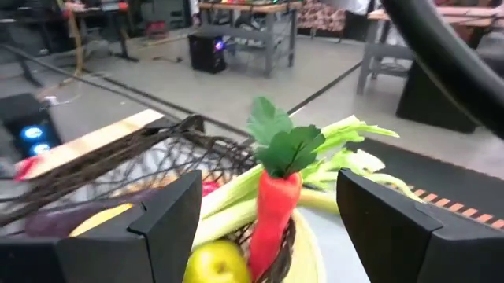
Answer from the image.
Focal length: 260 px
Tell me whether the jaws would still fall short of the dark purple eggplant at (x=53, y=222) once pushed 70 millimetres along their axis. Answer yes or no.
Yes

Which horizontal and vertical shift centers the end effector on the dark purple eggplant at (x=53, y=222)?
Left 224 millimetres, down 126 millimetres

Is the green apple at (x=216, y=263) still farther away than 43 millimetres along the line the tool tip is pointing? Answer yes or no.
Yes

Is the carrot at (x=279, y=189) within 20 millimetres of the gripper's line of approach? Answer yes or no.
No

Does the end effector have to travel left to line up with the green apple at (x=216, y=263)? Answer yes or no.
Yes

